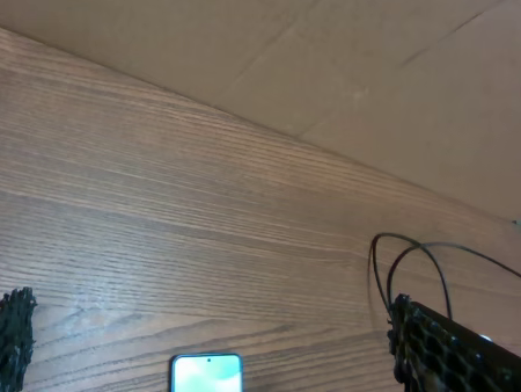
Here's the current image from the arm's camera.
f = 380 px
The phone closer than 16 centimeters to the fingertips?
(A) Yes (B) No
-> (B) No
